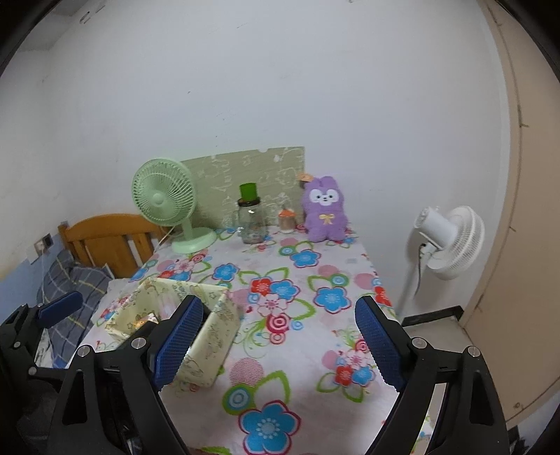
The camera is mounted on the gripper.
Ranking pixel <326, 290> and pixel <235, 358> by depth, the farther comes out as pixel <326, 290>.
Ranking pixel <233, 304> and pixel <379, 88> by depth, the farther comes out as pixel <379, 88>.
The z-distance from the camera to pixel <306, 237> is 0.701 m.
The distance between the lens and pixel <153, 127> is 0.648 m.
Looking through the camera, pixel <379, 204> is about 0.749 m away.
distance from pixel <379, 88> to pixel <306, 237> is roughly 0.594 m
